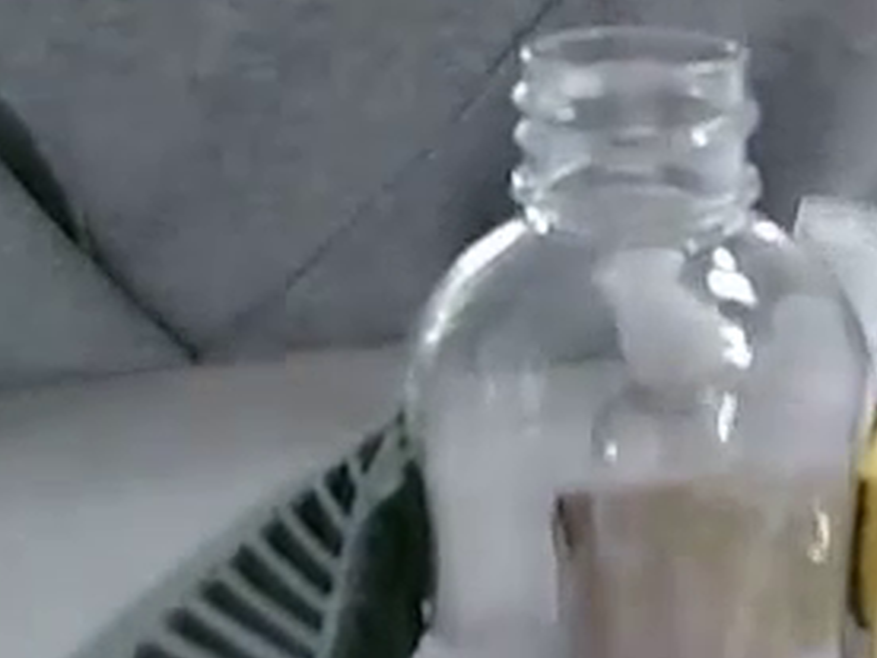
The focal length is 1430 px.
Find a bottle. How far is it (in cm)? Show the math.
Pixel: (637, 379)
Opposite edges: (420, 459), (855, 479)
Apparent size = √((855 - 420)² + (479 - 459)²) = 435 px
True size ≈ 3.5 cm
Distance = focal length · true size / apparent size = 1430 · 3.5 / 435 = 11.5 cm
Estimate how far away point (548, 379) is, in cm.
11.1
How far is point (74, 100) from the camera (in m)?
0.364
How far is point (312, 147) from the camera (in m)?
0.391
